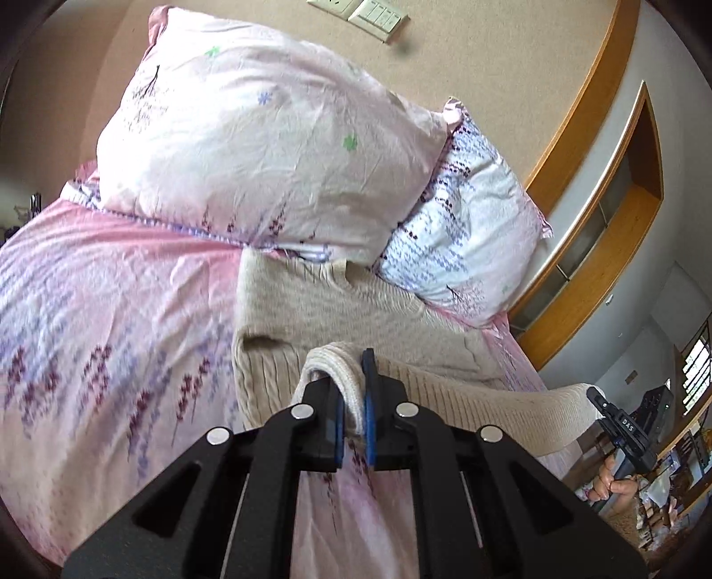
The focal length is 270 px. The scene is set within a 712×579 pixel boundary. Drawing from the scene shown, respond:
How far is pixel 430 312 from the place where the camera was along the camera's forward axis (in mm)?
534

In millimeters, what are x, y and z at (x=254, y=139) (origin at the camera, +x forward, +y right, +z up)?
(278, -121, 183)

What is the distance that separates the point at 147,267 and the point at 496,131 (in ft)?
2.257

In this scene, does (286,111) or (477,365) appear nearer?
(286,111)

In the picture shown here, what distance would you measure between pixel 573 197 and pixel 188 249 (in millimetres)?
1021

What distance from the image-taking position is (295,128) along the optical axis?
291 millimetres

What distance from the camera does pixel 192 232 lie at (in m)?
0.340

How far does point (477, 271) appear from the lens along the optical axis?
521 mm

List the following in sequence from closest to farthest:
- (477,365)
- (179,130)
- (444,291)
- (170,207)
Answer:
(179,130), (170,207), (477,365), (444,291)

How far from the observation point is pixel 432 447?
61mm

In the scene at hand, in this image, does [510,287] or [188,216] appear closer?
[188,216]

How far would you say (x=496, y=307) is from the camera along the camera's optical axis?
22.97 inches

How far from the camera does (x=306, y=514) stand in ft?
0.485

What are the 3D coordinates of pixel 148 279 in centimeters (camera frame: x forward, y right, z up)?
(23.6, -22.4, 1.2)

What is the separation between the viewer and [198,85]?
226 millimetres

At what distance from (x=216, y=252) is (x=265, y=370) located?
19.7 centimetres

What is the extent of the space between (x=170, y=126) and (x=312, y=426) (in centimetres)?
36.4
